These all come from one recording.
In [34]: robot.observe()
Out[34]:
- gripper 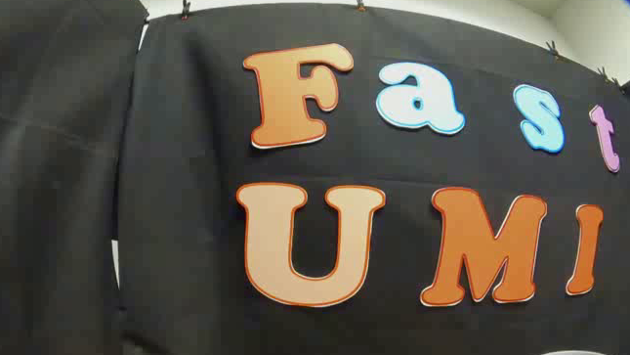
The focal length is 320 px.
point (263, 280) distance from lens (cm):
67
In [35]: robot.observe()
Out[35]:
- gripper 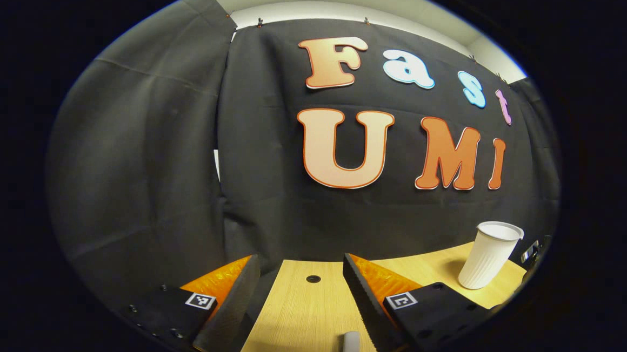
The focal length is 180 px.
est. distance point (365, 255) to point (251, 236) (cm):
49
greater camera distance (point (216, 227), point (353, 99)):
point (353, 99)
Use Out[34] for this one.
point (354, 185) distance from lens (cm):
73
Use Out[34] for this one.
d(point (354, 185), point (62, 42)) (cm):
77
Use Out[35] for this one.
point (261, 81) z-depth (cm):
55
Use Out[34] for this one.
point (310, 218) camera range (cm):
71
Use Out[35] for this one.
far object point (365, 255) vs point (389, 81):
point (365, 255)
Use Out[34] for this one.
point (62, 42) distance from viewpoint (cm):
45
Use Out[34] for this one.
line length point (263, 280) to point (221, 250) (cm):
13
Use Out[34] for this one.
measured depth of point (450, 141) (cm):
79
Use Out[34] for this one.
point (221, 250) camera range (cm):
71
